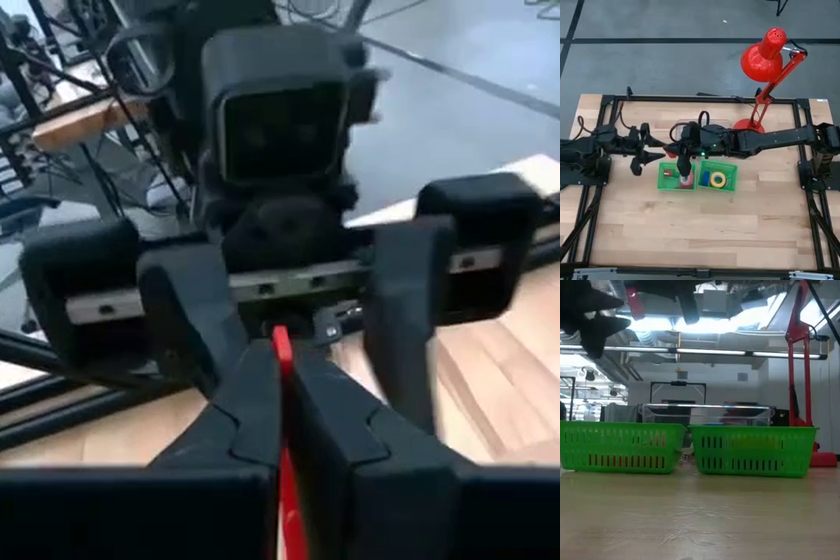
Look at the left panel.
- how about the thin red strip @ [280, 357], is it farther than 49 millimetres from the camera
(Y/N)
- Y
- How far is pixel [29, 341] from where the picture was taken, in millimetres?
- 438 millimetres
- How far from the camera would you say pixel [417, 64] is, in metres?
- 3.45 metres
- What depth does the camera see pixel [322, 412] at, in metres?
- 0.07 metres
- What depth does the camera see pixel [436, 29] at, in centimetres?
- 392 centimetres
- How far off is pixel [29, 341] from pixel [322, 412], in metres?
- 0.43 metres
